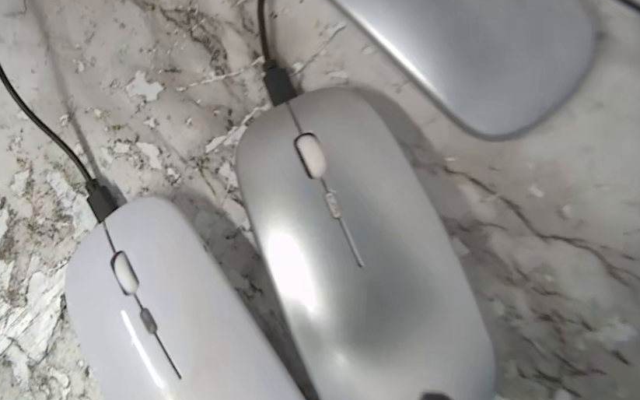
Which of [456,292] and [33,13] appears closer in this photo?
[456,292]

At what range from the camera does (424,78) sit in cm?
19.1

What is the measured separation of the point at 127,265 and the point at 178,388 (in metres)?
0.040

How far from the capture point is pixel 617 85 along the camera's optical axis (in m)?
0.206

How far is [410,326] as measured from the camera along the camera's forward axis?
0.176m

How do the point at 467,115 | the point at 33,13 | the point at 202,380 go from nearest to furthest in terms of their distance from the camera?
1. the point at 202,380
2. the point at 467,115
3. the point at 33,13

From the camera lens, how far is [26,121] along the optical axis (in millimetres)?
210

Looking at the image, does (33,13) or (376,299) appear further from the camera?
(33,13)

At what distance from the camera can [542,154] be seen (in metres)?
0.204

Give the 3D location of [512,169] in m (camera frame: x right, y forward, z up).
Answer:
(0.063, 0.203, 0.011)

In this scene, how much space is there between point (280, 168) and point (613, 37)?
123mm

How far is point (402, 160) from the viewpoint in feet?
0.605

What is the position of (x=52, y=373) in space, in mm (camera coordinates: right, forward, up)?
(-106, 196, -65)

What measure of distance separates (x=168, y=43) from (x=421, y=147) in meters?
0.108

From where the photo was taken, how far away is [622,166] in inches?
7.97

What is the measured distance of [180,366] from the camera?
0.549 feet

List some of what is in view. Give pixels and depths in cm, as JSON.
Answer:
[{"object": "flat white wireless mouse", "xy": [193, 372], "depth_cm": 16.7}]

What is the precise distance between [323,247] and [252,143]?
0.133ft
